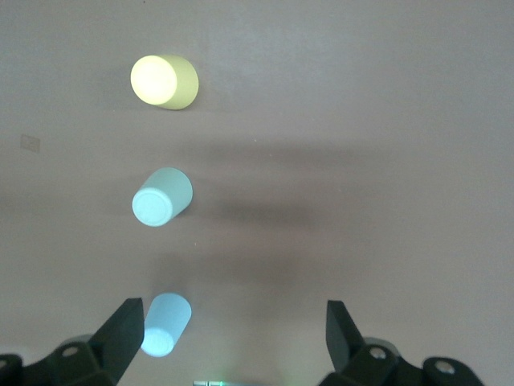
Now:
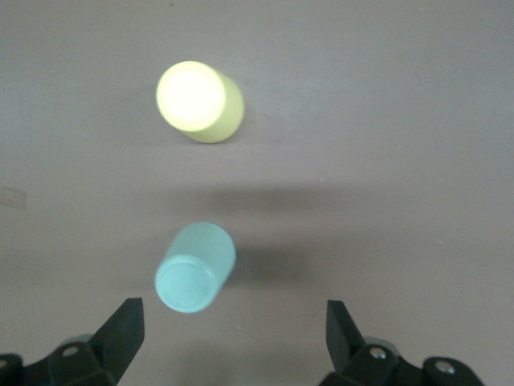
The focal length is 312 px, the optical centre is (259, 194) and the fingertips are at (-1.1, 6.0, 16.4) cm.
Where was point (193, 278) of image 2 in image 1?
[156, 203]
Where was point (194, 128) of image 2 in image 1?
[157, 102]
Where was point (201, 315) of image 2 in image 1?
[163, 230]
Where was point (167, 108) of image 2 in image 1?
[137, 88]
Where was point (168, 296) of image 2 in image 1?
[139, 213]
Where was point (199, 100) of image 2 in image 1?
[159, 83]
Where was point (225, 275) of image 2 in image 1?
[182, 205]
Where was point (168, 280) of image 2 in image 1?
[140, 203]
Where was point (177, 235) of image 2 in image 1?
[150, 175]
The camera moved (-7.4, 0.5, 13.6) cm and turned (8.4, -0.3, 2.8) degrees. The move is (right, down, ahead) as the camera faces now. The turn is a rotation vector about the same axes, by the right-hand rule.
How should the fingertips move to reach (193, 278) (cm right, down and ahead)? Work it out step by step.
Same point in image 1: (156, 203)
Lens distortion: small
Corrected for the turn = (156, 203) rotated by (-8.4, 0.3, -2.8) degrees = (158, 254)
Disparity in x = 158 - 193 = -35 px
Pixels from centre = 158 - 259 = -101 px
Depth = (focal length * move right - pixels from centre * move ahead) / disparity = (312 * (-7.4) - (-101) * 13.6) / (-35) = (-2308.8 - (-1373.6)) / (-35) = -935.2 / (-35) = 26.7 cm
Right of the camera = (x - centre x) * depth / focal length = (193 - 259) * 26.7 / 312 = -5.6 cm
Down from the camera = (y - centre y) * depth / focal length = (278 - 194) * 26.7 / 312 = 7.2 cm
From the fingertips = (right, down, depth) - fingertips = (-5.6, 7.2, 26.7) - (-1.1, 6.0, 16.4) = (-4.5, 1.2, 10.3) cm
Would the fingertips close on that exact spot? no
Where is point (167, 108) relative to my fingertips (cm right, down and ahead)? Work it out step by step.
Same point in image 1: (137, 88)
Lens distortion: small
Corrected for the turn = (137, 88) rotated by (-8.4, 0.3, -2.8) degrees = (139, 143)
Disparity in y = 143 - 108 = 35 px
Pixels from centre = 143 - 194 = -51 px
Depth = (focal length * move down - pixels from centre * move ahead) / disparity = (312 * 0.5 - (-51) * 13.6) / 35 = (156 - (-693.6)) / 35 = 849.6 / 35 = 24.3 cm
Right of the camera = (x - centre x) * depth / focal length = (167 - 259) * 24.3 / 312 = -7.2 cm
Down from the camera = (y - centre y) * depth / focal length = (108 - 194) * 24.3 / 312 = -6.7 cm
From the fingertips = (right, down, depth) - fingertips = (-7.2, -6.7, 24.3) - (-1.1, 6.0, 16.4) = (-6.1, -12.7, 7.9) cm
Would the fingertips close on that exact spot? no
